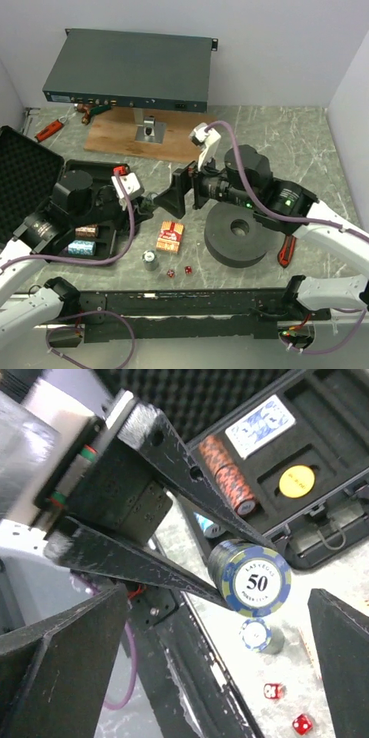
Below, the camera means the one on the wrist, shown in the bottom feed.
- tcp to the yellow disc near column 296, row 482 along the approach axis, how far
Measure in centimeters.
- About 29.1 centimetres
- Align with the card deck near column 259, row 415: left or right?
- Right
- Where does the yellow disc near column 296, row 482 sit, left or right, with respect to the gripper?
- Right
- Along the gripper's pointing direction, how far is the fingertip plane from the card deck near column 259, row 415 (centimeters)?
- About 39.9 centimetres
